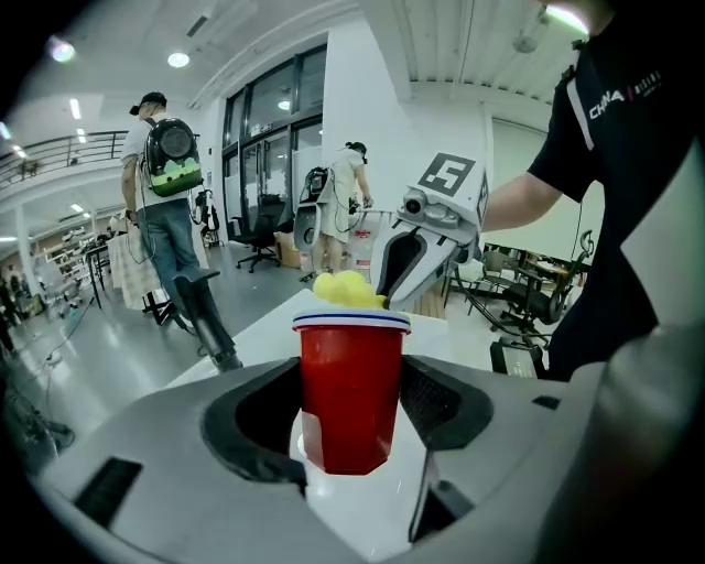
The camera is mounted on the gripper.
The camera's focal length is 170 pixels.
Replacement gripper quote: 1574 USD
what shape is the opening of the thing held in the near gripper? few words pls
Round, a circular rim

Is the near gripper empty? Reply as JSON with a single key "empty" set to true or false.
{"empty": false}

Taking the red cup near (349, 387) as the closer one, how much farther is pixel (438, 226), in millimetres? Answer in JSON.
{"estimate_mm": 107}

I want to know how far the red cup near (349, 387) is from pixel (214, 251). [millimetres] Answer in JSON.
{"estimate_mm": 4378}

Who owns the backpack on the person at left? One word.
Unknown

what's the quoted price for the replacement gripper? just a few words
1574 USD

